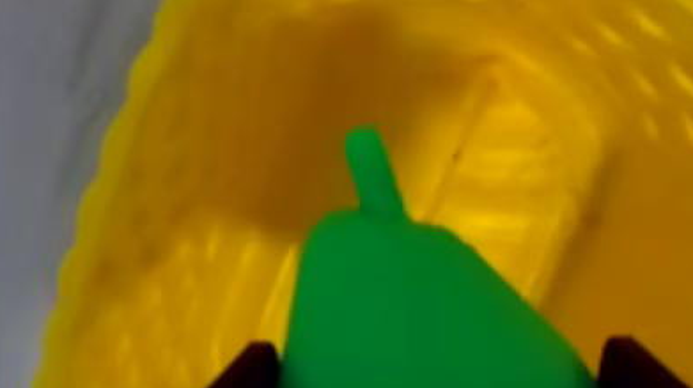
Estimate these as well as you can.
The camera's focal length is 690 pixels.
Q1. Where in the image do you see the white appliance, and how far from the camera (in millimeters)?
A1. no white appliance visible

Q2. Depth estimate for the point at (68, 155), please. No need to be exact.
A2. 259 millimetres

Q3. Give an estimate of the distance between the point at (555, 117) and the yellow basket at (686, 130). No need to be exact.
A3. 54 millimetres

